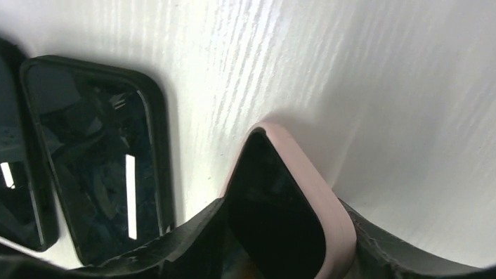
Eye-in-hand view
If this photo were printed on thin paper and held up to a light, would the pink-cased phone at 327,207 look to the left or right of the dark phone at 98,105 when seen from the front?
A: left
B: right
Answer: B
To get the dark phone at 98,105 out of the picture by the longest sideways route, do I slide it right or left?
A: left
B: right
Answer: B
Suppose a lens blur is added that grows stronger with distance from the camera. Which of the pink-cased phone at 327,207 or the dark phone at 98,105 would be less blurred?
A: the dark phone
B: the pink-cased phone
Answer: B
